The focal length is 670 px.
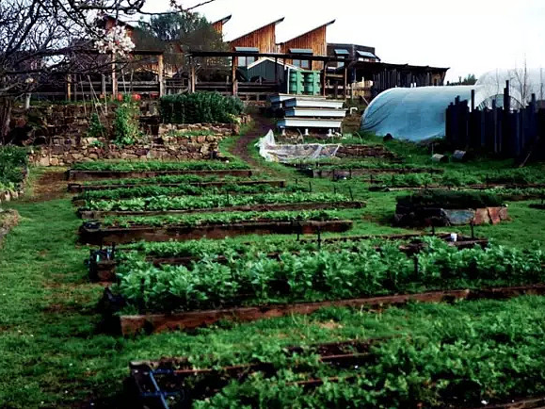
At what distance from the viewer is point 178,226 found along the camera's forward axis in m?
10.5

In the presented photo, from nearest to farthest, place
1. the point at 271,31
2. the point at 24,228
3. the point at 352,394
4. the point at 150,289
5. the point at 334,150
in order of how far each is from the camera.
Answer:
the point at 352,394
the point at 150,289
the point at 24,228
the point at 334,150
the point at 271,31

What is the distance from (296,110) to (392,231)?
63.2 feet

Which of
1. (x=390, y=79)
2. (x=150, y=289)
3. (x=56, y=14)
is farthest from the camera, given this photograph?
(x=390, y=79)

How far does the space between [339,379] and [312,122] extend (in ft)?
86.0

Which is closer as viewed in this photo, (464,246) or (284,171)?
(464,246)

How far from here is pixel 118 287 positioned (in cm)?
636

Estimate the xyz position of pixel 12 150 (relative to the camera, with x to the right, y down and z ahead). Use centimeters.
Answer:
(-801, -167, 2057)

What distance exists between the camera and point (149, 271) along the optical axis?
6.39 m

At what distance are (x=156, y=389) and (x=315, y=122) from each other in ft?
87.2

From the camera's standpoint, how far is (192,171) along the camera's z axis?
1888 centimetres

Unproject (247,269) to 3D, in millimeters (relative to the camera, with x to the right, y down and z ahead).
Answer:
(-248, 638, 6544)

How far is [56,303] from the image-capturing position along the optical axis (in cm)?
687

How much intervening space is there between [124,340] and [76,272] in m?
2.95

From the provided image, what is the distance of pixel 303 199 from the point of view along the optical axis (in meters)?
13.5

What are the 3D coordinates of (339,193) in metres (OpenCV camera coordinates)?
(1.51, -0.24, 15.17)

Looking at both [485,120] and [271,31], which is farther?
[271,31]

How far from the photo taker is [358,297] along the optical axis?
21.4 ft

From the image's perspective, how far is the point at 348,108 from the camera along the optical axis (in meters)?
35.8

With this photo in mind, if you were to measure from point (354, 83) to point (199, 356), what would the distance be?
39.4 metres

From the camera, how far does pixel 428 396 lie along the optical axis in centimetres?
410

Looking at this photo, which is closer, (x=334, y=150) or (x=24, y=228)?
(x=24, y=228)

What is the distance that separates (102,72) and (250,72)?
127ft
